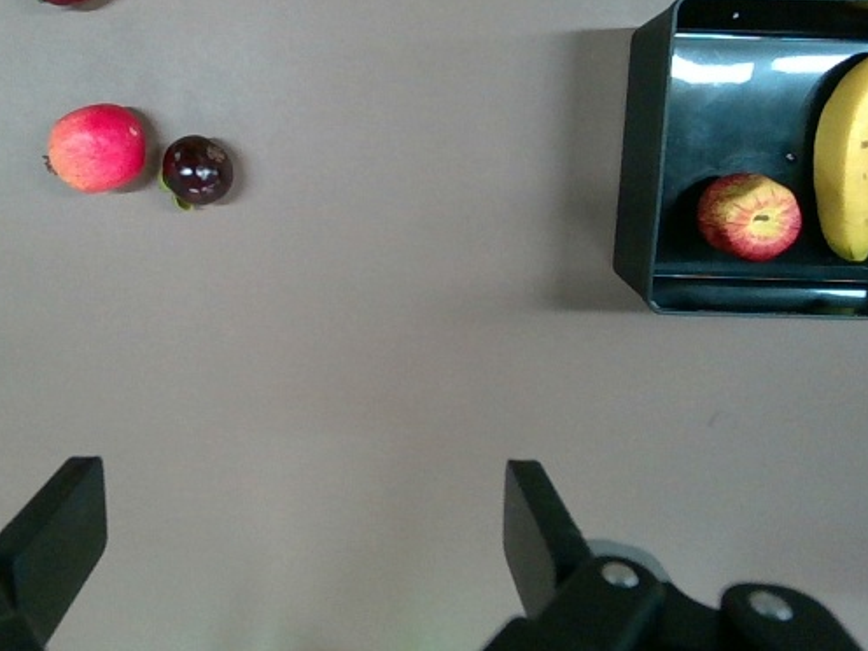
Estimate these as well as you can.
<question>If this photo were cut into a left photo and a right photo, which one, left or right, would the apple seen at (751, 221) mostly fit into?</question>
<answer>Right.</answer>
<question>A curtain drawn sideways across the camera's view hides the plain red fruit seen at (98, 144) sooner than the apple. Was it drawn from the right or left?</question>
<answer>Left.</answer>
<question>From the camera's viewpoint, on which side of the plain red fruit seen at (98, 144) is the banana not located: left or right?</question>
<answer>Left.</answer>
